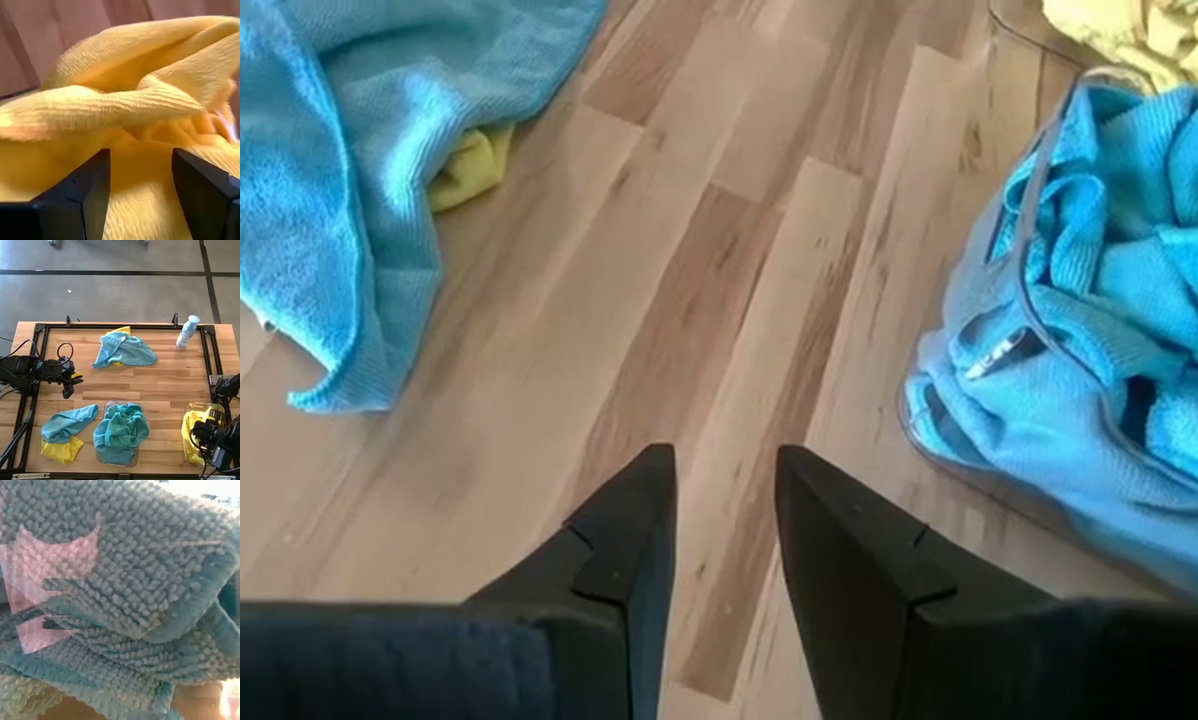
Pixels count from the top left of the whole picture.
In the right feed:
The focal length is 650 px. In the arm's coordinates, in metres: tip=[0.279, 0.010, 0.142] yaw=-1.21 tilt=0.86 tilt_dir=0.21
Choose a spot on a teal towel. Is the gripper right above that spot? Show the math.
Teal towel: at (268, 139)
Spot straight below the gripper: (633, 611)
Gap right in the image ~ -0.162 m
Gap up in the image ~ 0.172 m
Image right, in the arm's axes = (cos(yaw), sin(yaw)) = (cos(-1.21), sin(-1.21)) = (0.353, -0.936)
Image up, in the arm's axes = (-sin(yaw), cos(yaw)) = (0.936, 0.353)
Move = gap right * image right + gap up * image up = -0.162 * (0.353, -0.936) + 0.172 * (0.936, 0.353) = (0.104, 0.212) m
Target = tip + move = (0.279, 0.010) + (0.104, 0.212) = (0.383, 0.222) m
Length of the move = sqrt(0.104**2 + 0.212**2) = 0.236 m
Lined up (within 0.02 m)? 0.236 >= 0.02, so no
